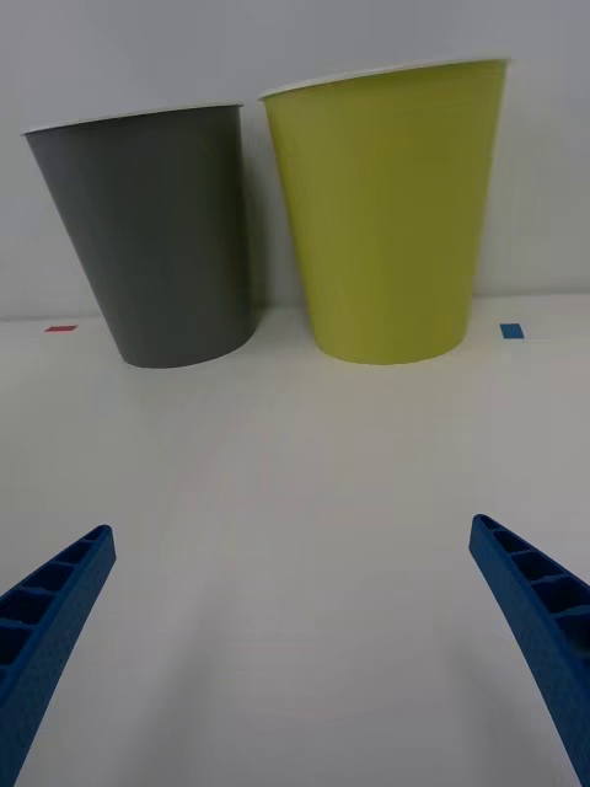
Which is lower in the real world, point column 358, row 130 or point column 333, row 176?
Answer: point column 333, row 176
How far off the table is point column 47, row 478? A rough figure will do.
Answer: around 0in
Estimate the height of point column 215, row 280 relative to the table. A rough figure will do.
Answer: around 3in
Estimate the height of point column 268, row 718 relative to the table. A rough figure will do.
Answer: around 0in
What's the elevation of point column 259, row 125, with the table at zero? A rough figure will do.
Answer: around 8in
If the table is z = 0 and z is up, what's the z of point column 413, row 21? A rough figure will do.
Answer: around 11in
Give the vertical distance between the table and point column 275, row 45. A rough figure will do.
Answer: around 11in
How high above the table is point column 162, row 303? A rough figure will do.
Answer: around 3in
